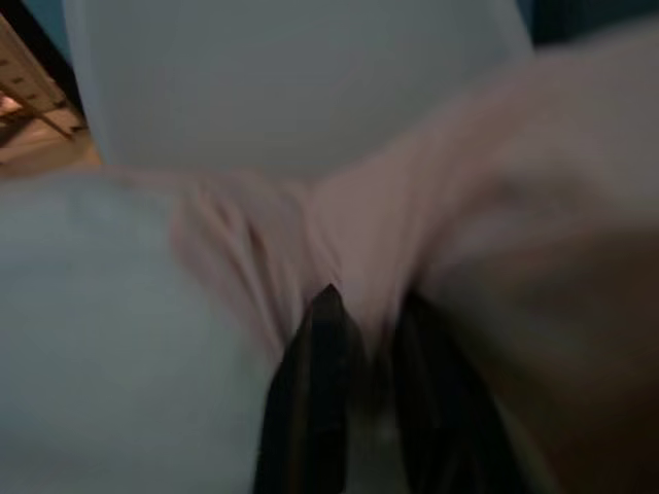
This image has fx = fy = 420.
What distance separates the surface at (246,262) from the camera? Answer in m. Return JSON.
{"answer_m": 0.112}
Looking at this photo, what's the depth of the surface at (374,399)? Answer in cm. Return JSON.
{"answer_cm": 9.0}
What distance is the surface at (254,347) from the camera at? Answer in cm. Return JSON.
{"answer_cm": 10.7}
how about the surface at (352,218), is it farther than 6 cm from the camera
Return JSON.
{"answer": true}
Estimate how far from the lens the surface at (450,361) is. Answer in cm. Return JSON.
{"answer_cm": 7.6}
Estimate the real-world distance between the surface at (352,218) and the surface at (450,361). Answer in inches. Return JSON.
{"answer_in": 1.7}
